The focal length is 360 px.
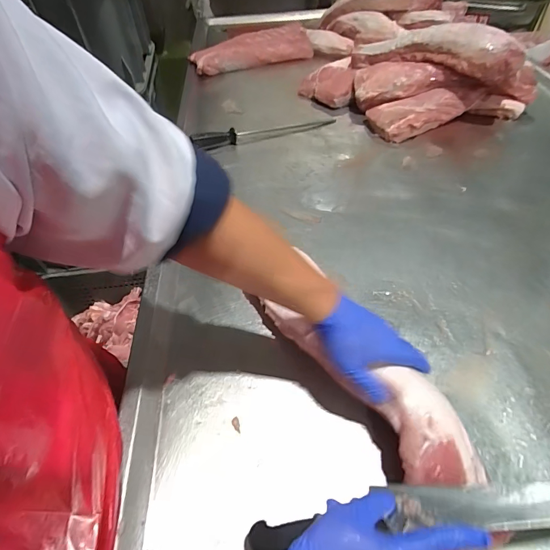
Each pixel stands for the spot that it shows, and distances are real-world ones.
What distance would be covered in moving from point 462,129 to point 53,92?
41.75 inches

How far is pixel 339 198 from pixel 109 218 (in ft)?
1.94

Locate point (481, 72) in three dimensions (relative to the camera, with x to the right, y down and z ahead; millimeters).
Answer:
(523, -515, 937)

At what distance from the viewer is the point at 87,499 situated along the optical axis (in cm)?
28.4

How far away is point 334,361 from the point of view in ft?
1.38

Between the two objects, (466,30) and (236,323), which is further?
(466,30)

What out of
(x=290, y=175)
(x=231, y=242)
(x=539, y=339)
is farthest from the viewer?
(x=290, y=175)

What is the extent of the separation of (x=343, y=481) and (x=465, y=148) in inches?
34.42

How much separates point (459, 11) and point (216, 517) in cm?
194.7

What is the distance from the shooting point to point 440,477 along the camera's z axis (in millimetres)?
379

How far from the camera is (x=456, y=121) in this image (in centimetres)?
101.7

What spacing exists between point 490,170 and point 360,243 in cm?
44.0

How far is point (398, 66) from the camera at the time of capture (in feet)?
3.42

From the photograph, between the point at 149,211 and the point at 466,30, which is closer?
the point at 149,211

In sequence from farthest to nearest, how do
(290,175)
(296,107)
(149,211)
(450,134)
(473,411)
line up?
(296,107) → (450,134) → (290,175) → (473,411) → (149,211)

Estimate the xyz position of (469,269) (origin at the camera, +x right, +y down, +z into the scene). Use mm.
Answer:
(342, -9, 647)

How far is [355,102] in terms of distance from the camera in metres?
1.04

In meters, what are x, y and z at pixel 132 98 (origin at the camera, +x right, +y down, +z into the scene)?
(-0.111, -0.137, 0.278)

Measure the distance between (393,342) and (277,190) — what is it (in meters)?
0.49

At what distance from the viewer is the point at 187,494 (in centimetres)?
42.2

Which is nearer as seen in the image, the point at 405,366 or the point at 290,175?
the point at 405,366

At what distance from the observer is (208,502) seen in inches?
16.44

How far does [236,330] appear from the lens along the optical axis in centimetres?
56.9
